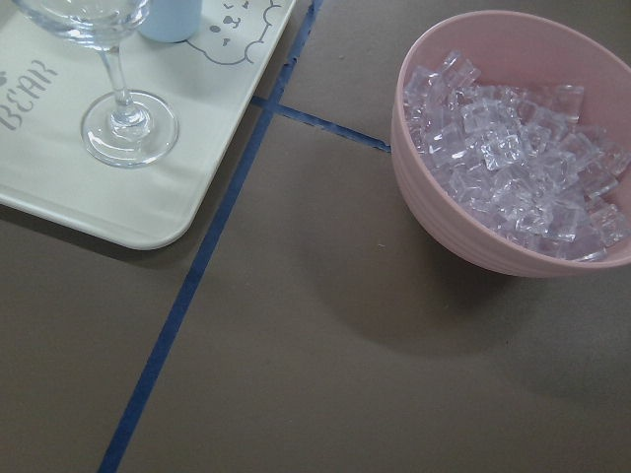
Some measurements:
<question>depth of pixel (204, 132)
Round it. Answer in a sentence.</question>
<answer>The estimated depth of pixel (204, 132) from the camera is 36 cm.</answer>
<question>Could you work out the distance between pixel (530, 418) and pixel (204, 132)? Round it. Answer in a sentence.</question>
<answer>distance from pixel (530, 418) to pixel (204, 132) is roughly 32 cm</answer>
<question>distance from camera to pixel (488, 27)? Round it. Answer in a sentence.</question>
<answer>Pixel (488, 27) has a depth from the camera of 34 cm.</answer>
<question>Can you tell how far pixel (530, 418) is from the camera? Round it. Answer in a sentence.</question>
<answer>The picture puts pixel (530, 418) at a depth of 31 cm.</answer>
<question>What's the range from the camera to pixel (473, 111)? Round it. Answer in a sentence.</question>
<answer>Pixel (473, 111) sits 33 cm from the camera.</answer>
